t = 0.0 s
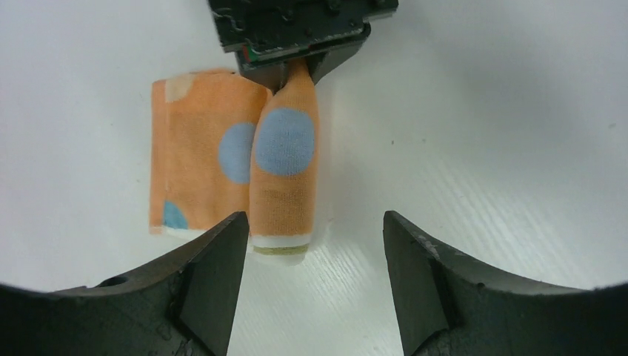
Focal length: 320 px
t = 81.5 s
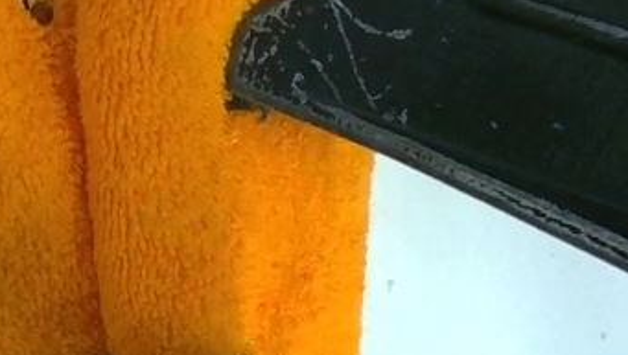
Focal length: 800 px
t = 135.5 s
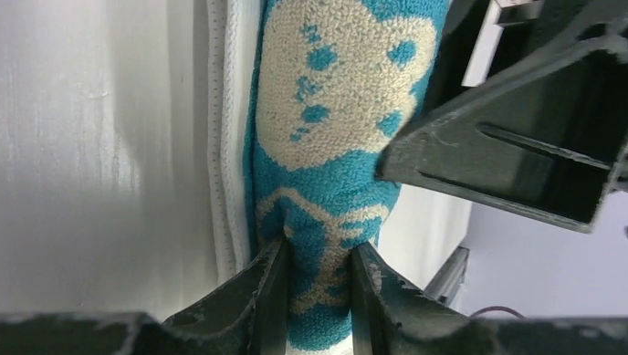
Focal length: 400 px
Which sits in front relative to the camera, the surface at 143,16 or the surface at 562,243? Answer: the surface at 143,16
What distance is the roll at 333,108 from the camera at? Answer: 4.4 in
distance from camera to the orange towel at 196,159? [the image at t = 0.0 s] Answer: 9.5 in
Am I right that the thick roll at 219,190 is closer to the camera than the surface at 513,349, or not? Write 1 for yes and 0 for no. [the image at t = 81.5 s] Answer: 1
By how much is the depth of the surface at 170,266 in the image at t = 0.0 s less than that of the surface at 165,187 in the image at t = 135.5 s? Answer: 1.3 in
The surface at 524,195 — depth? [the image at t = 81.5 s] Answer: 4.4 in
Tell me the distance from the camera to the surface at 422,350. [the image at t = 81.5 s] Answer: 8.5 in
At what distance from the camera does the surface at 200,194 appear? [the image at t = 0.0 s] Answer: 9.5 in
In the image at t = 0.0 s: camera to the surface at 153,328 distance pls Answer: 2.5 in
